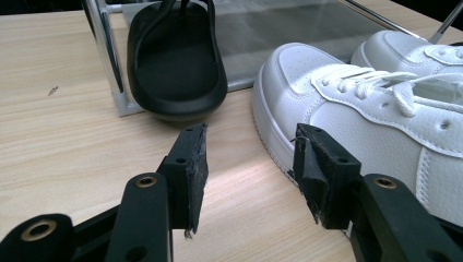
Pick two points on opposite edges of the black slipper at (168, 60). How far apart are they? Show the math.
Real size ≈ 9.2 cm
Edge pixels: (127, 68), (219, 52)
Apparent size = √((219 - 127)² + (68 - 52)²) = 93 px
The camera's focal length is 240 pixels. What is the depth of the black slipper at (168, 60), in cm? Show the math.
Depth = focal length · real size / apparent size = 240 · 9.2 / 93 = 23.7 cm
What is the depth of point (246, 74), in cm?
28.8
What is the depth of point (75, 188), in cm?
17.8
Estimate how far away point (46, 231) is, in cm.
5.5
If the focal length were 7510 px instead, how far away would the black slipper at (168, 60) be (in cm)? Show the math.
Depth = focal length · real size / apparent size = 7510 · 9.2 / 93 = 742.9 cm
